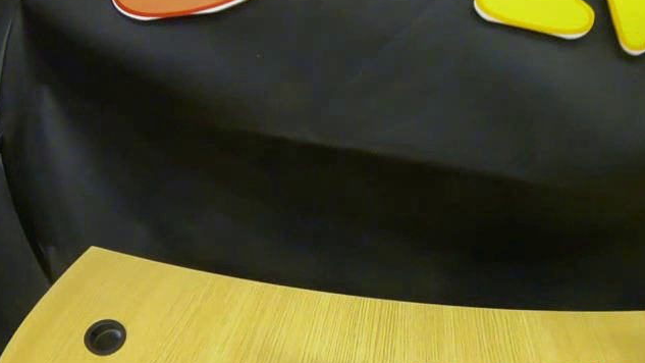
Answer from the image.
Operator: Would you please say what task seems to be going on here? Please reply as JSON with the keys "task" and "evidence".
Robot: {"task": "unclear", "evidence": "No gripper, hand or object being handled is visible; only a bare wooden surface and a black backdrop with colourful shapes can be seen."}
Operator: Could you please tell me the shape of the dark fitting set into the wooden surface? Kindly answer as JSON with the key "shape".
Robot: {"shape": "round"}
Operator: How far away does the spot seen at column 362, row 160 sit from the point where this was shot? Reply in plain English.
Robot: 266 millimeters from the camera.
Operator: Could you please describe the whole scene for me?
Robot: A light wood-coloured surface with a curved edge and a round dark fitting fills the bottom of the view. Behind it hangs or stands a large black sheet-like backdrop with soft folds. Parts of an orange-red shape and yellow shapes with pale edges show along the top.
